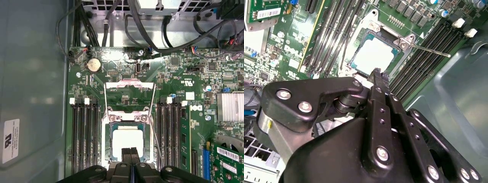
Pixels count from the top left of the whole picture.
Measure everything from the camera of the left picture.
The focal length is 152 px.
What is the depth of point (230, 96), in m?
0.22
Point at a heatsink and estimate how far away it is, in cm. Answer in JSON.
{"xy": [229, 107], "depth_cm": 21.7}
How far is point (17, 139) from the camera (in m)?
0.12
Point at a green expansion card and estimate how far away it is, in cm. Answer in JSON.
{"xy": [229, 156], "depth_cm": 17.5}
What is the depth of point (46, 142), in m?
0.17
